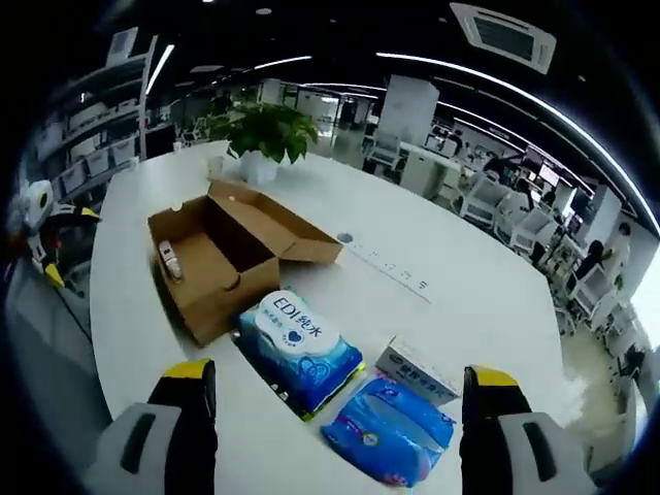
What's the length of the vector from the point at (255, 406) to the blue packs at (299, 349) in m?
=> 0.10 meters
Depth check: is the point at (166, 226) in front of the point at (409, 232) from the camera's point of view?
=> Yes
What depth does the camera see the point at (255, 406) at in m?
=> 0.21 meters
In terms of distance from the camera, does the blue packs at (299, 349) exceed the point at (431, 344)?
=> No
Tell me the distance between the camera and the point at (398, 159). In m, please.
=> 2.90 meters
How far from the camera would you say the point at (394, 123) is in m?
=> 4.37 meters
Guess how far the point at (431, 91) is from the lens. In m, please.
=> 3.71 meters
